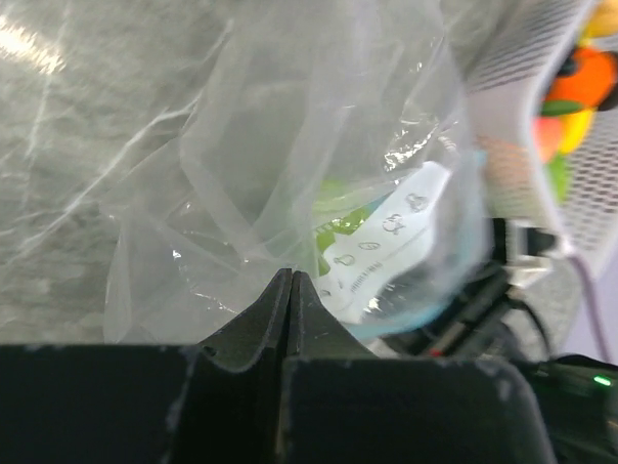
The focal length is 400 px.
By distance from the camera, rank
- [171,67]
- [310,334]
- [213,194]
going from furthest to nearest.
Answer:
[213,194], [171,67], [310,334]

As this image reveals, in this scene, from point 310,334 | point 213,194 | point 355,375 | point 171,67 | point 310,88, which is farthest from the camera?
point 310,88

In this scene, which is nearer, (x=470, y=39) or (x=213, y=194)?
(x=213, y=194)

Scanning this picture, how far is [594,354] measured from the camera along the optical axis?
27.37 inches

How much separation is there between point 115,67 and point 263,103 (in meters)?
0.093

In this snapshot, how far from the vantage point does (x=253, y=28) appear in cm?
25.6

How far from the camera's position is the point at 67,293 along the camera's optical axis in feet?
0.751

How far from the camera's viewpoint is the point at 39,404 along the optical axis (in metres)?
0.030

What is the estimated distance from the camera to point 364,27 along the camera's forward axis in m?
0.305

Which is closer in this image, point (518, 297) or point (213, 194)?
point (213, 194)

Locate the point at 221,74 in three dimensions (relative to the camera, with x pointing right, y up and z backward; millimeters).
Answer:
(-55, 99, -251)

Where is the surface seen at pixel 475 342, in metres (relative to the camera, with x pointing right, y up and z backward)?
(0.120, -0.080, -0.288)

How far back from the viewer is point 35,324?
0.223m

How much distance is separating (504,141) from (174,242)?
26.0cm

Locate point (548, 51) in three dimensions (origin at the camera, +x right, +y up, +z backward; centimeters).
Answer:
(17.0, 12.8, -28.0)

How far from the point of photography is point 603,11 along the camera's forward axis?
39.7cm

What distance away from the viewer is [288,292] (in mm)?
119

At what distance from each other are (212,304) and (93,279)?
76mm

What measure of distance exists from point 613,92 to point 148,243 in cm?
52.6

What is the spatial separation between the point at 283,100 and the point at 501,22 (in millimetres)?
269

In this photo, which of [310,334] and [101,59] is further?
[101,59]

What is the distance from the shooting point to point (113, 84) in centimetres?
21.9

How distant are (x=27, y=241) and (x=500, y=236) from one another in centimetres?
33.4
